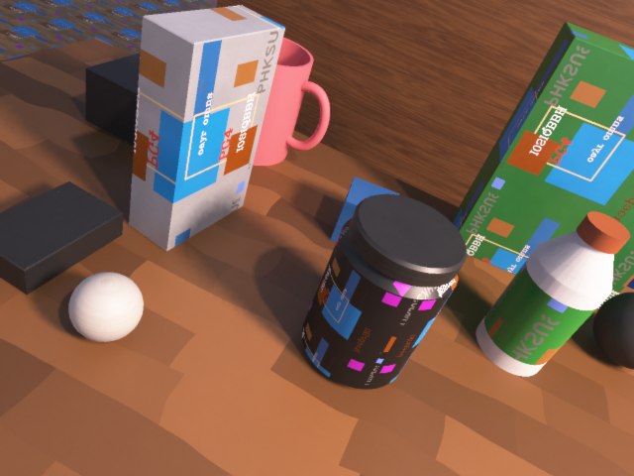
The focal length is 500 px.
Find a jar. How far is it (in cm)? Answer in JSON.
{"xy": [381, 290], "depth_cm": 28.1}
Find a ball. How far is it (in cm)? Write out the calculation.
Location: (106, 306)
Opposite edges: (73, 291), (137, 322)
Apparent size = sqrt((137 - 73)**2 + (322 - 291)**2) = 71 px
Real size ~ 4.1 cm
Distance from the camera = focal length * real size / apparent size = 500 * 4.1 / 71 = 28.9 cm
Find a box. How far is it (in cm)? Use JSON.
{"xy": [53, 234], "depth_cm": 34.0}
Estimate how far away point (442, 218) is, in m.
0.318
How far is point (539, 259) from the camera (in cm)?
35.8
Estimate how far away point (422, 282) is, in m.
0.278
